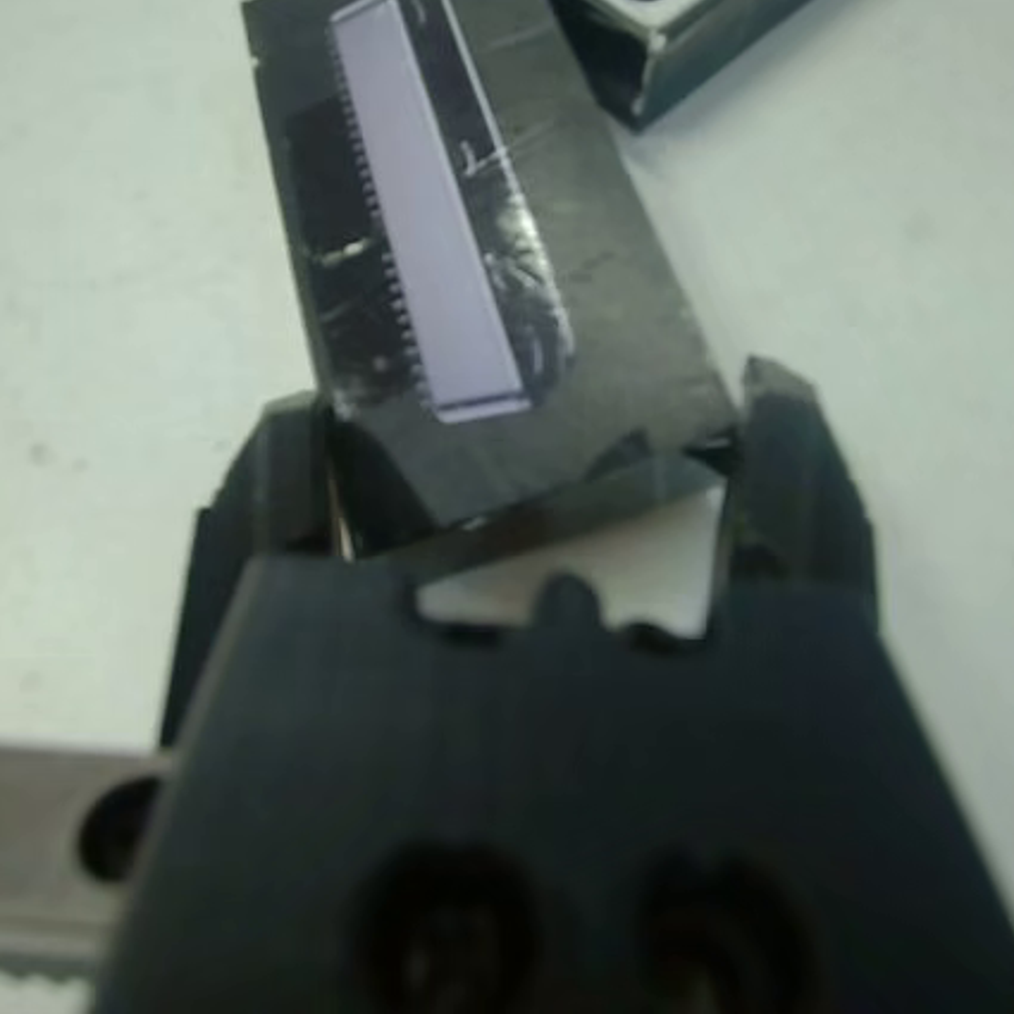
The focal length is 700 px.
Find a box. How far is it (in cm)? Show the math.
Location: (518, 380)
Edges: (304, 307), (631, 186)
Span in the image = √((631 − 304)² + (307 − 186)²) = 349 px
Physical span ≈ 5.3 cm
Depth = focal length × physical span ÷ span in the image = 700 × 5.3 ÷ 349 = 10.6 cm
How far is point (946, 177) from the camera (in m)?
0.142
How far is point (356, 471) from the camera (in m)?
0.098
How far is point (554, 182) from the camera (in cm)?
10.8
